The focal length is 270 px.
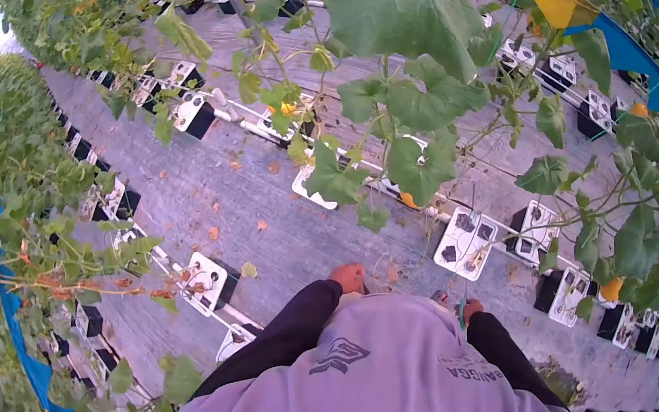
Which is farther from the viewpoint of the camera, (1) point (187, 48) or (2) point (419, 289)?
(2) point (419, 289)

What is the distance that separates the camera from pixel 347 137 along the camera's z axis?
1619 mm

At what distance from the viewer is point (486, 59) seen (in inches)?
21.99

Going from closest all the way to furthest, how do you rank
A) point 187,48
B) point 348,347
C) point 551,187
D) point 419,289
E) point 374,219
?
point 348,347
point 187,48
point 551,187
point 374,219
point 419,289

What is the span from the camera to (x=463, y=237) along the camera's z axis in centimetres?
114.9

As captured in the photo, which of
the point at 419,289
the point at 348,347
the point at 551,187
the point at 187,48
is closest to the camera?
the point at 348,347

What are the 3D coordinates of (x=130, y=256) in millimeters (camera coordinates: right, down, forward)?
(-995, 261, 1030)

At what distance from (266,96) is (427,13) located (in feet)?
2.06

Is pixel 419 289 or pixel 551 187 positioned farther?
pixel 419 289

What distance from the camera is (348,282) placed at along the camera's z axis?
2.207 ft

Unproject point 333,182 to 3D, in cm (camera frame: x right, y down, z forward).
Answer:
(0.7, -4.2, 47.6)

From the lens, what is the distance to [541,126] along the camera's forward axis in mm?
554

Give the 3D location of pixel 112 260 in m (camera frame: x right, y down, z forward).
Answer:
(-1.080, 0.278, 0.970)

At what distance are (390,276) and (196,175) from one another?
1499 millimetres

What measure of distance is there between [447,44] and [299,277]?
1.42 metres

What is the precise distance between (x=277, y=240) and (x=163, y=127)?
1.11m

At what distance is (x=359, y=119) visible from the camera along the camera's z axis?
57.2 cm

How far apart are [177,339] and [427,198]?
1.88 meters

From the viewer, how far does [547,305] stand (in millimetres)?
1061

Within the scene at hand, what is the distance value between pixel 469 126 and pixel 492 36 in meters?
0.94

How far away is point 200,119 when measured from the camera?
1.71 metres

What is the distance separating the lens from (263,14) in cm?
62.4

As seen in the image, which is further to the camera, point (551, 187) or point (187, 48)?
point (551, 187)
